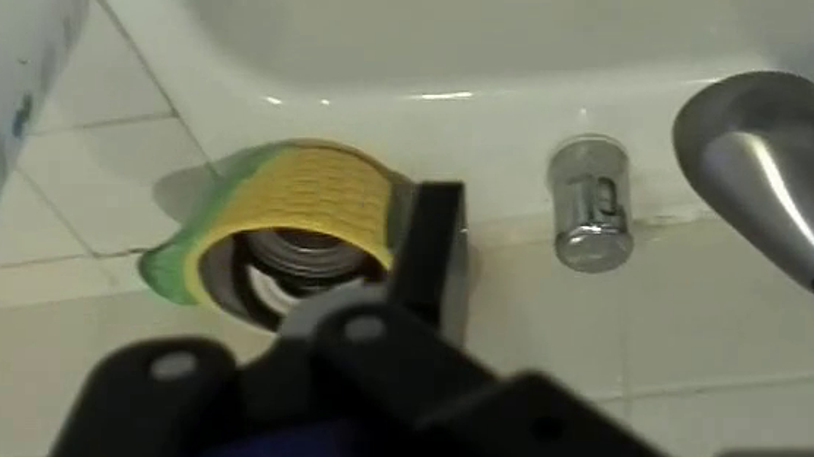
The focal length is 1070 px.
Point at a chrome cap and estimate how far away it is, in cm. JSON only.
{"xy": [589, 202], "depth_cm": 55.4}
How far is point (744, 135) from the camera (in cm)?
33.2
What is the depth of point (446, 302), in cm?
12.8
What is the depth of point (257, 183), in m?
0.559
